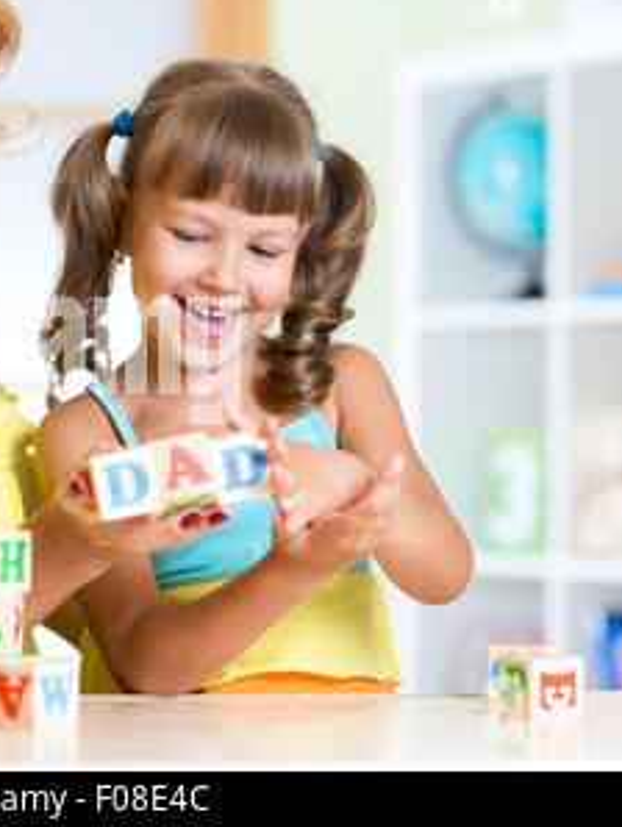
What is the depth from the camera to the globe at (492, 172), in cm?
323.0
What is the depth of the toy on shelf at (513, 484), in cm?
317.8
